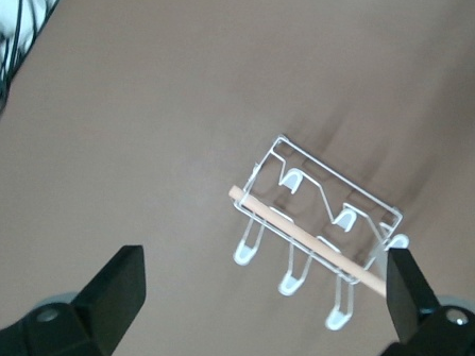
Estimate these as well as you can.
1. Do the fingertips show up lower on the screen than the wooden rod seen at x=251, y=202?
Yes
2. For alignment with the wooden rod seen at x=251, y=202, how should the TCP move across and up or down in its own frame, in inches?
Left 1.4 inches and down 2.5 inches
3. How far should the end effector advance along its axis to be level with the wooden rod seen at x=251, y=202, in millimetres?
305 millimetres
